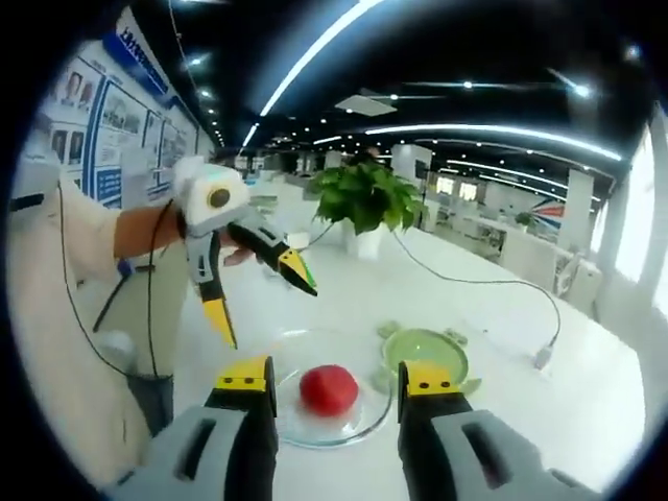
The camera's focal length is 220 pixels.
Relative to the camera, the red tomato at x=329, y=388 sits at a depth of 210 millimeters.
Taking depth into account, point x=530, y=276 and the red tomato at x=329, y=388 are 1432 millimeters apart.
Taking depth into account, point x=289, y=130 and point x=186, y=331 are 5823 millimeters apart.
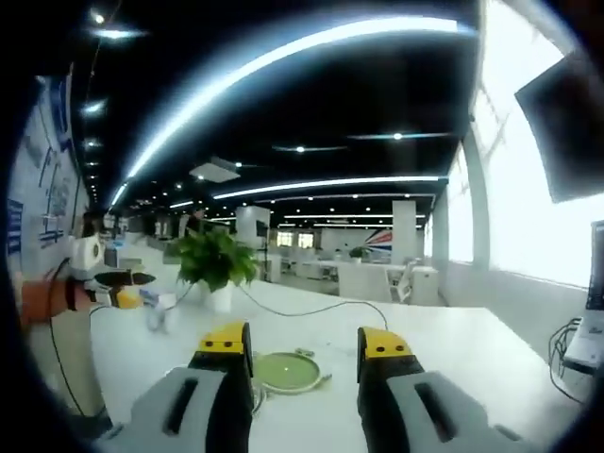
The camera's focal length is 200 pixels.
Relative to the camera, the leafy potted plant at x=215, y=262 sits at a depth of 640 millimeters.
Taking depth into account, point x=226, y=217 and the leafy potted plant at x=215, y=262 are 4841 millimeters apart.
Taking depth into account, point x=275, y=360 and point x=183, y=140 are 3981 millimeters apart.
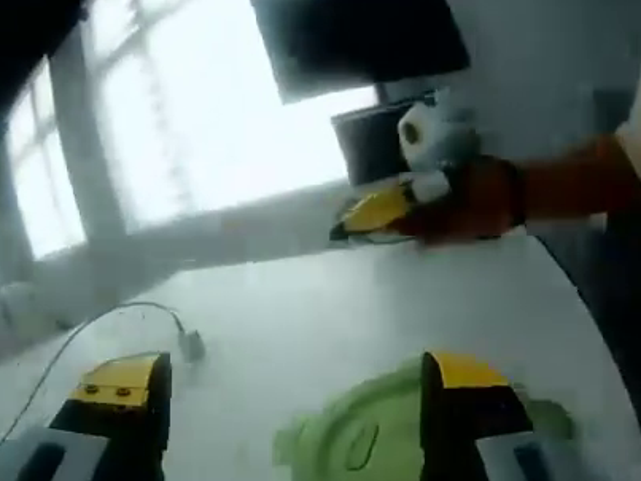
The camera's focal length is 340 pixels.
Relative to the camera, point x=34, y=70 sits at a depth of 2049 millimeters.
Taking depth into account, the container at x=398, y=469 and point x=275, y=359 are 331 millimeters apart.
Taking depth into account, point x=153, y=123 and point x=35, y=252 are 2555 millimeters apart.
